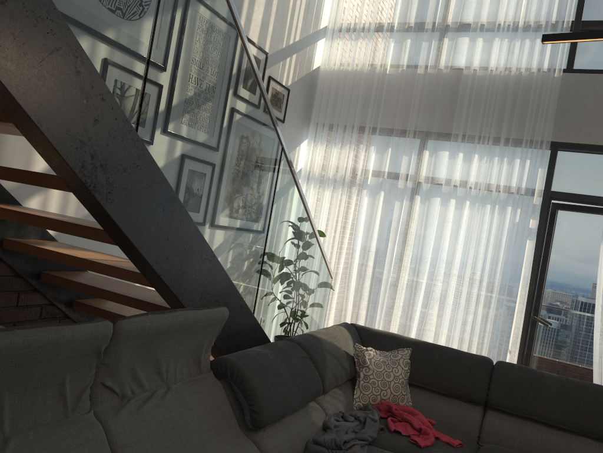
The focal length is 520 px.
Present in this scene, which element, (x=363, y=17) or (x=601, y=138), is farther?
(x=363, y=17)

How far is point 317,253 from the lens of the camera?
3.38 meters

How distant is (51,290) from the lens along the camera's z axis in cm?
297

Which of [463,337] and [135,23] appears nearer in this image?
[135,23]

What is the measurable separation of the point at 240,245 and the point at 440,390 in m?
1.55

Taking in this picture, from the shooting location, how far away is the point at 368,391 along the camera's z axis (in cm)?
299

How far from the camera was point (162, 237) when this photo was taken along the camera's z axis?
6.36 ft

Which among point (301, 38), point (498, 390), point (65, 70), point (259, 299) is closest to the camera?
point (65, 70)

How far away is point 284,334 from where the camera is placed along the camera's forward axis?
3127mm

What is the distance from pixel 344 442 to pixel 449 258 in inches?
110

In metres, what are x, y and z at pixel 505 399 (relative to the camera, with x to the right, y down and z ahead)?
(1.16, 0.98, 2.97)

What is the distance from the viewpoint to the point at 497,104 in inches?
184

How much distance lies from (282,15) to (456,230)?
8.23ft

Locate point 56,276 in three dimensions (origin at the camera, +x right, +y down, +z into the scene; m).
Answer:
(-1.33, 0.27, 2.83)

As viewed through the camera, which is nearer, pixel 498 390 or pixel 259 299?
pixel 259 299

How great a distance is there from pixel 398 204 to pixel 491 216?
0.84 m

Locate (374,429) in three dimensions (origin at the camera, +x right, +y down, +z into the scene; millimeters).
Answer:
(365, 1008, 2602)

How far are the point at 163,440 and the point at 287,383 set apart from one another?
74 centimetres

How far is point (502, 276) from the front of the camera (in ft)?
15.0

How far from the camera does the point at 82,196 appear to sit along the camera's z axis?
1.65 metres

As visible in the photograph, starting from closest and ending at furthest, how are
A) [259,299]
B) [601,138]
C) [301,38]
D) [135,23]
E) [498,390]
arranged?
[135,23], [259,299], [498,390], [601,138], [301,38]

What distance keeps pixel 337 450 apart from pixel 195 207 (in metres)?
1.20

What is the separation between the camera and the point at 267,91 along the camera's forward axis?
15.4 ft
